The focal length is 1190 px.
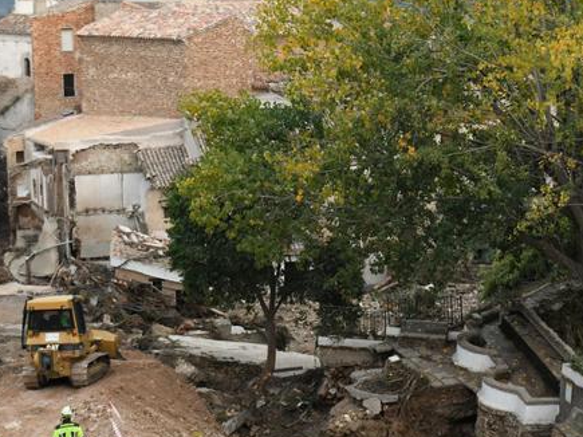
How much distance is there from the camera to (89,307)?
1348 inches

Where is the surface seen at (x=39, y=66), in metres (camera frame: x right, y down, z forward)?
(-12.02, -7.22, 57.94)

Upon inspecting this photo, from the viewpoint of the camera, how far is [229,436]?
25.5 metres

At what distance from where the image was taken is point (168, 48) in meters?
48.5

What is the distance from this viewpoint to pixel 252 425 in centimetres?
2627

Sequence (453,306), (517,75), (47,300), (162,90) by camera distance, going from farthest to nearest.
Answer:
(162,90)
(453,306)
(47,300)
(517,75)

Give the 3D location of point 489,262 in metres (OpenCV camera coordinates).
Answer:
(5.53, 1.22, 33.08)

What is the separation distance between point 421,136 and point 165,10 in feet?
98.6

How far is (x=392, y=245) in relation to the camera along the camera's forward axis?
24.6 meters

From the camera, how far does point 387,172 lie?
2347cm

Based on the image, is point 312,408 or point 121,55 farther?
point 121,55

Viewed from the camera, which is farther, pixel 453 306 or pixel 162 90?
pixel 162 90

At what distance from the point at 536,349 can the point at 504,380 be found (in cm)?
207

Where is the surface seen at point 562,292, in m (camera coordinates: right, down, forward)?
(6.88, 1.89, 30.03)

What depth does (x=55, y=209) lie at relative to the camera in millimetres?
43514

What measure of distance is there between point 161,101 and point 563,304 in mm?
24500

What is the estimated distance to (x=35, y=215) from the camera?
47.9 m

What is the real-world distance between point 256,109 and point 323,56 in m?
4.34

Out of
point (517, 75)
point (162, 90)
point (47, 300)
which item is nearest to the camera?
point (517, 75)

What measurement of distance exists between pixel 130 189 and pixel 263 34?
1800 centimetres

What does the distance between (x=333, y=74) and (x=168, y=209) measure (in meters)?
6.71

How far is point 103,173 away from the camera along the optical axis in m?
42.1

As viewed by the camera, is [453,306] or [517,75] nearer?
[517,75]
